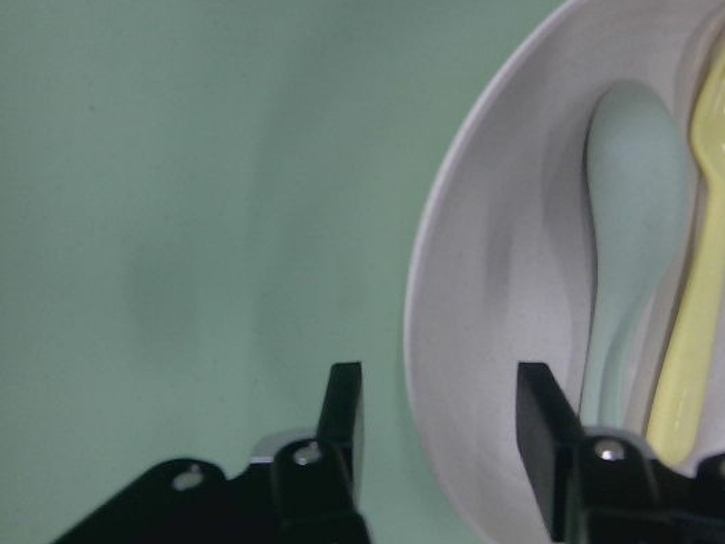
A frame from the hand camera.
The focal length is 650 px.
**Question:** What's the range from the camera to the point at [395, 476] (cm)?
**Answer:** 20 cm.

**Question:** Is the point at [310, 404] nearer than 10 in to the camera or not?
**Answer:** Yes.

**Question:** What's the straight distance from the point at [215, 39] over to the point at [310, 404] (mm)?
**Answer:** 99 mm.

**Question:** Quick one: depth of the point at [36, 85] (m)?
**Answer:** 0.14 m.

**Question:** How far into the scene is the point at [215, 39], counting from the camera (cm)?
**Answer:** 15 cm.

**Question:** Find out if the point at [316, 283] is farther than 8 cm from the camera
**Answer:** Yes.

